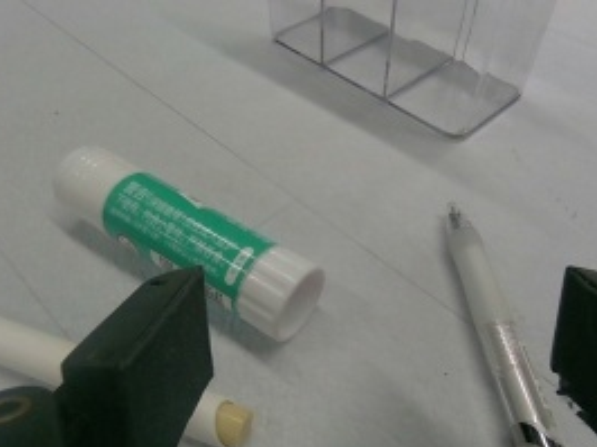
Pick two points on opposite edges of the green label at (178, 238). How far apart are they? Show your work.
Physical size ≈ 2.1 cm
Opposite edges: (163, 266), (198, 205)
Apparent size = √((198 − 163)² + (266 − 205)²) = 70 px
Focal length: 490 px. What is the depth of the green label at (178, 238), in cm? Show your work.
Depth = focal length × physical size ÷ apparent size = 490 × 2.1 ÷ 70 = 14.7 cm
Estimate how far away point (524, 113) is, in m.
0.231
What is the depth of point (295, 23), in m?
0.252
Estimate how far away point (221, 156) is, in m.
0.206
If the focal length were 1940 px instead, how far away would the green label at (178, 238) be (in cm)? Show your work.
Depth = focal length × physical size ÷ apparent size = 1940 × 2.1 ÷ 70 = 58.2 cm
